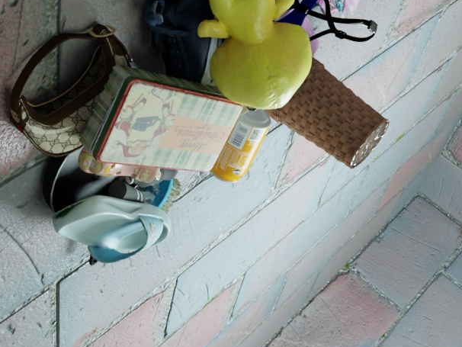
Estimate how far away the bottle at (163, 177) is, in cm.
106.9
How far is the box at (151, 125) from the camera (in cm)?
88.5
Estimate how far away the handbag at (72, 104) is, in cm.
83.9
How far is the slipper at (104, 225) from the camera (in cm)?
102.7
